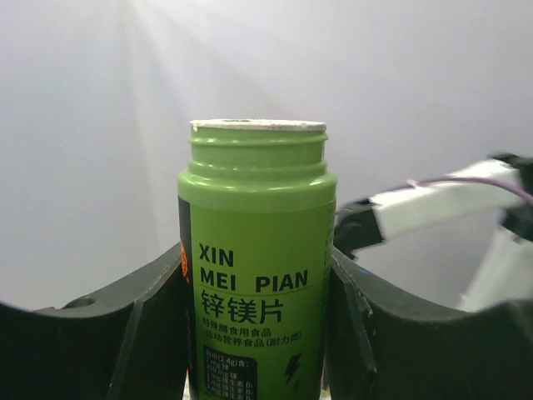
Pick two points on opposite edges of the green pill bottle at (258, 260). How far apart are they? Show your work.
Actual size ≈ 4.4 cm
Edge pixels: (181, 260), (329, 260)
Apparent size = 329 − 181 = 148 px
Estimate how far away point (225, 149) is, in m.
0.082
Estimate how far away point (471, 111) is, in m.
0.651
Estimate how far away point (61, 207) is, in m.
0.712
